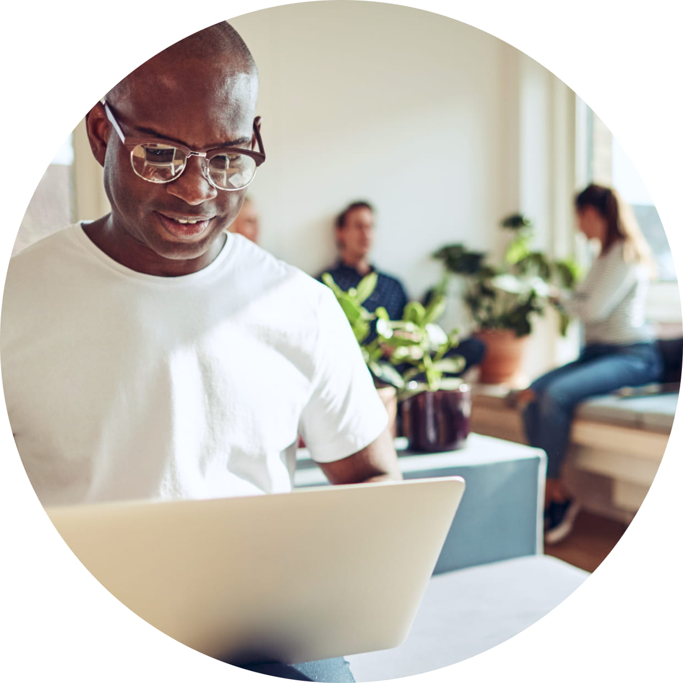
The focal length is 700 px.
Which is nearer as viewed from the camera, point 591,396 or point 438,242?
point 438,242

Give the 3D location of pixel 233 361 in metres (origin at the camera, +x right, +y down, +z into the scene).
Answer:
(-0.08, 0.02, 0.54)

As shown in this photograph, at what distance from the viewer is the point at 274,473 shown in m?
0.57

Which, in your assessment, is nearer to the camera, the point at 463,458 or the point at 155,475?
the point at 155,475

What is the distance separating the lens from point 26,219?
1.80ft

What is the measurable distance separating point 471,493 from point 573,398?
51.7 inches

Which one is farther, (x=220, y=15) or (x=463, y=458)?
(x=463, y=458)

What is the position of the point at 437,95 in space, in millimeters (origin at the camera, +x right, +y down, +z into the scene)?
(120, -308, 871)

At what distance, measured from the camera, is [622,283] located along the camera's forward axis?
81.9 inches

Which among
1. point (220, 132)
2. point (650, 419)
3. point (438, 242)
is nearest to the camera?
point (220, 132)

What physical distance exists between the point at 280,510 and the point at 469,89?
68 cm

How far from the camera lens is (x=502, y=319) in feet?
3.55

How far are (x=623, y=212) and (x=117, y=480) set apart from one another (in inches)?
76.0

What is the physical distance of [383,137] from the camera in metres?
0.84

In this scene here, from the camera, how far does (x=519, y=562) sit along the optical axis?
777mm

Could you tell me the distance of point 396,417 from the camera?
771 mm

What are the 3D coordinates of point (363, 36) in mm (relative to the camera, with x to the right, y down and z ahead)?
(22, -314, 717)

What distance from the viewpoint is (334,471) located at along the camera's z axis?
2.01ft

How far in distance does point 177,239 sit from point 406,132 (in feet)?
1.39

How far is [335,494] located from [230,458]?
5.5 inches

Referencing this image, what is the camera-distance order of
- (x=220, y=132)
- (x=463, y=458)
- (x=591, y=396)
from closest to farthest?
(x=220, y=132)
(x=463, y=458)
(x=591, y=396)

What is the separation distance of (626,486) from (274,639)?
2.85 ft

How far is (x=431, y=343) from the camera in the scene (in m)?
0.80
